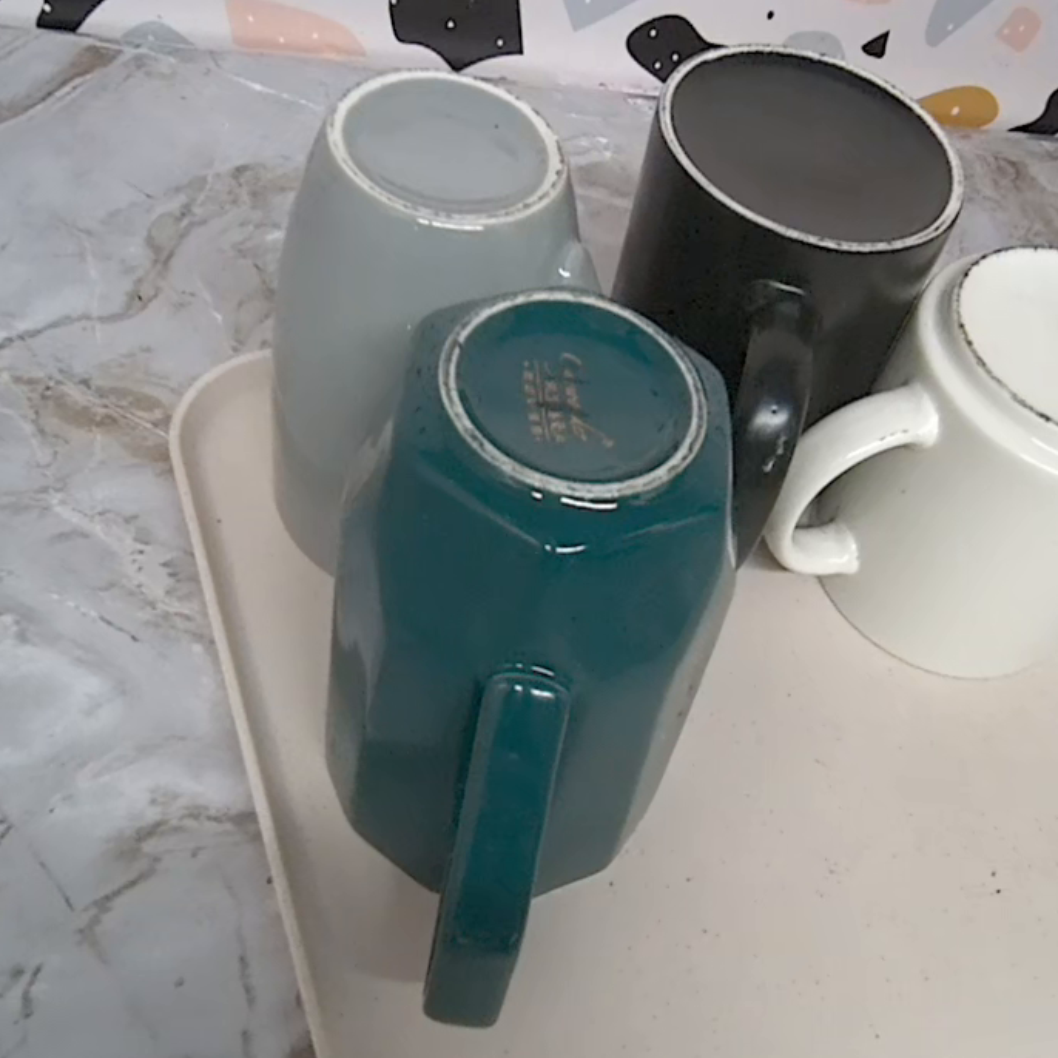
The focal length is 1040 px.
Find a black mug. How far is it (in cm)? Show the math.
Pixel: (796, 181)
Edge pixels: (629, 222), (888, 358)
Apparent size = √((888 − 629)² + (358 − 222)²) = 293 px
True size ≈ 7.2 cm
Depth = focal length × true size / apparent size = 1040 × 7.2 / 293 = 25.6 cm
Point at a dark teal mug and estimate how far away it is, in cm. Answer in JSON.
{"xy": [539, 489], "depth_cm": 16.2}
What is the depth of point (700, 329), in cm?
25.9
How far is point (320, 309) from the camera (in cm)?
23.0
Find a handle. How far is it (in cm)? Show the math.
Pixel: (518, 728)
Edge pixels: (459, 1024), (532, 670)
Apparent size = √((532 − 459)² + (1024 − 670)²) = 361 px
True size ≈ 6.7 cm
Depth = focal length × true size / apparent size = 1040 × 6.7 / 361 = 19.3 cm
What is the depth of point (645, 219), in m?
0.261
